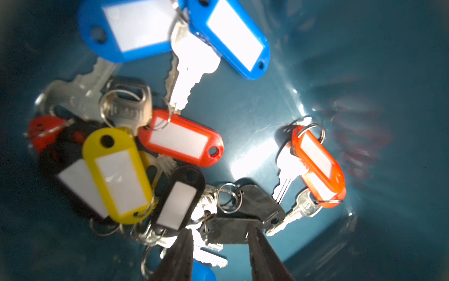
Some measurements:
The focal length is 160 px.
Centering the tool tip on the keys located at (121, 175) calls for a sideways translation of 51 millimetres left.
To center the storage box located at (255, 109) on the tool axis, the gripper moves 20 millimetres right and 63 millimetres up.
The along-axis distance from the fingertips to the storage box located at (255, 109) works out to 31 millimetres.
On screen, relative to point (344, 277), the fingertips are higher.
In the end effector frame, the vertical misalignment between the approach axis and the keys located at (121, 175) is 40 millimetres up.
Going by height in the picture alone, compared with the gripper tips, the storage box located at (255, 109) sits higher.
